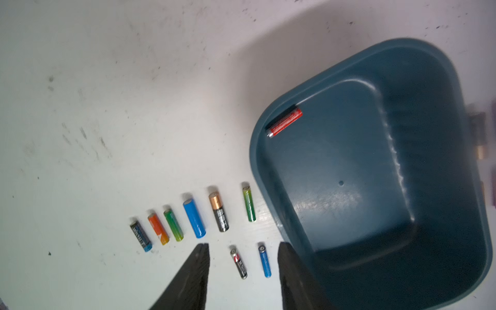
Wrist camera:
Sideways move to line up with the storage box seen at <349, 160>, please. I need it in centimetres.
right by 12.3
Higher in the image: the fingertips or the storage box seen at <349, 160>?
the storage box seen at <349, 160>
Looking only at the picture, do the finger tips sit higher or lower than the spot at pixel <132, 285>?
higher
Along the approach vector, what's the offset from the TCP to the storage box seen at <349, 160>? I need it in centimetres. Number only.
11.8
